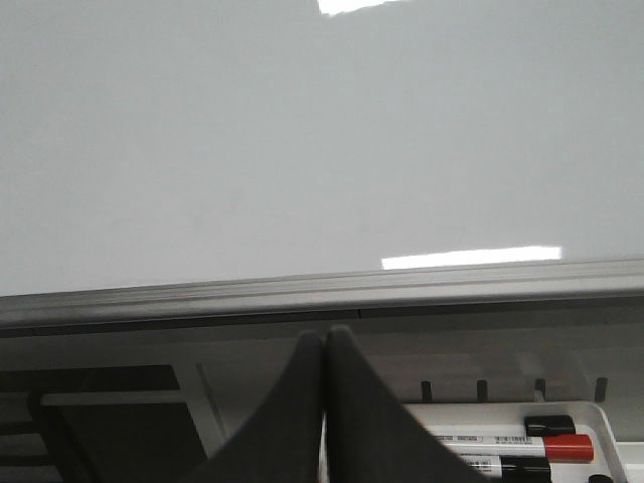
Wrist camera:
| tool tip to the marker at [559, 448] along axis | 15.6 centimeters. |
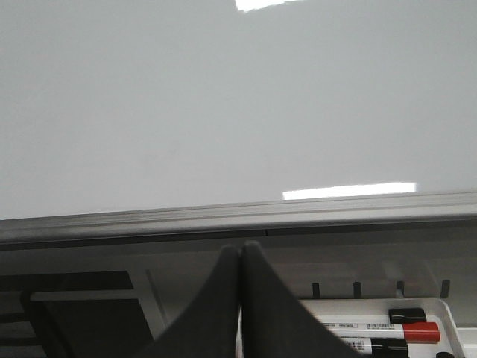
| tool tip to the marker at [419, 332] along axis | 15.5 centimeters. |
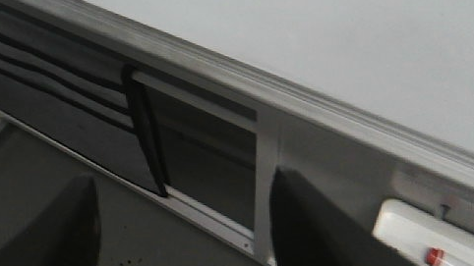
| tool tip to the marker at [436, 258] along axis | 18.8 centimeters. |
